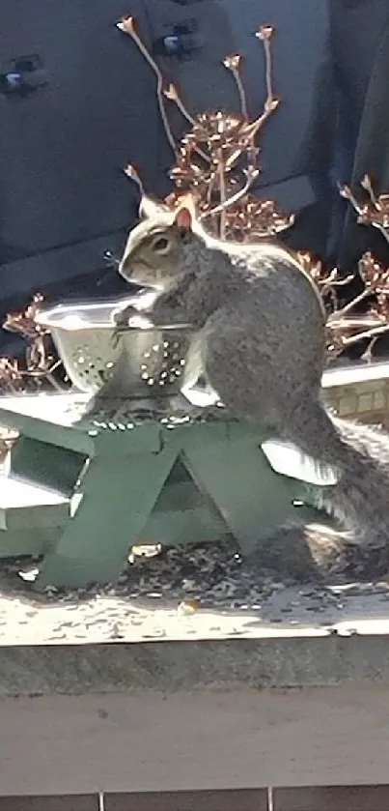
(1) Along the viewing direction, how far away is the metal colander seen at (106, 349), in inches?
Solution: 77.3 inches
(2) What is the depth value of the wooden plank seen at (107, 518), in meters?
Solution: 1.921 meters
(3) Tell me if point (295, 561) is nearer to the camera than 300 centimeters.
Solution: yes
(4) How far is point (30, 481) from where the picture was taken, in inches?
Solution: 78.4 inches
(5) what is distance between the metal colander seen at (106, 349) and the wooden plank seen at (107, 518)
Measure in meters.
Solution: 0.156 meters
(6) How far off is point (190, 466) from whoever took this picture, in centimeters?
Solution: 194.5 centimeters
